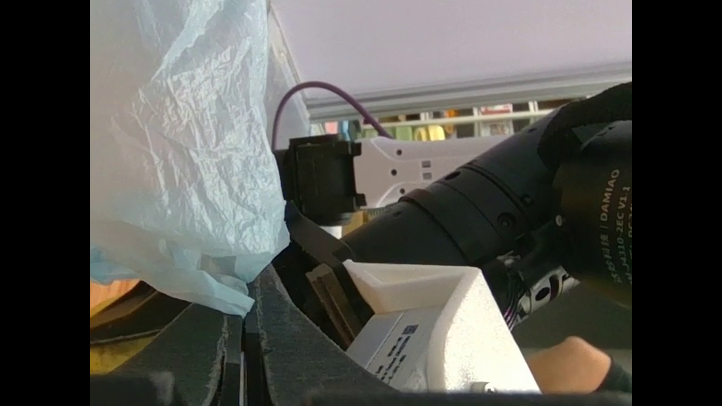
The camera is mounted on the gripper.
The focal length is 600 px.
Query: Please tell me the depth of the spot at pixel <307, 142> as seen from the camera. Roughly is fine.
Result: ~23 in.
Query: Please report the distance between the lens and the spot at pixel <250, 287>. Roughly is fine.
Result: ~4 in.
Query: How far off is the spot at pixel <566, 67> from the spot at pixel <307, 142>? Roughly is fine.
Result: ~19 in.
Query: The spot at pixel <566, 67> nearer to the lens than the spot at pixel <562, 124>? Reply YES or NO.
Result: NO.
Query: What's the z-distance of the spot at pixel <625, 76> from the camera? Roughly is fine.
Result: ~35 in.
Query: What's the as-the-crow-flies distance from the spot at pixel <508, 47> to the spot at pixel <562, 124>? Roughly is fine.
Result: ~27 in.
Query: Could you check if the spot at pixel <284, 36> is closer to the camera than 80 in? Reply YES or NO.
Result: YES.
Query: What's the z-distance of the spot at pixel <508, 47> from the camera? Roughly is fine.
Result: ~34 in.
